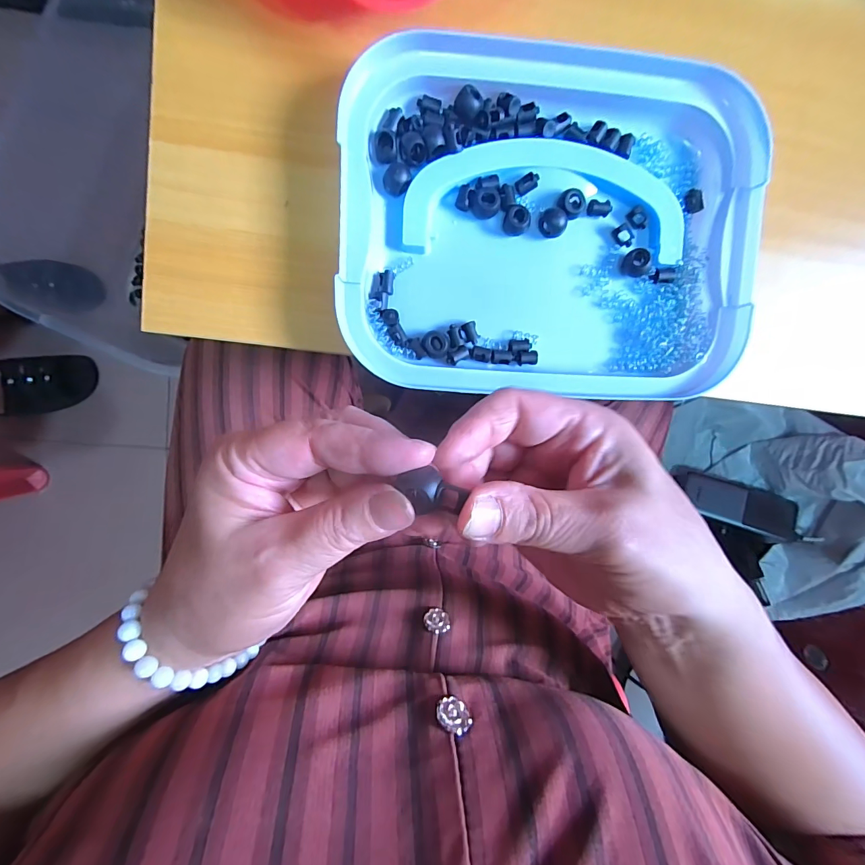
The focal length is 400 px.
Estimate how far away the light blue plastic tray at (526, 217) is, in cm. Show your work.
Opposite edges: (339, 210), (764, 210)
True span: about 27.5 cm
Apparent span = 764 - 339 = 425 px
Depth = focal length * true span / apparent span = 400 * 27.5 / 425 = 25.9 cm
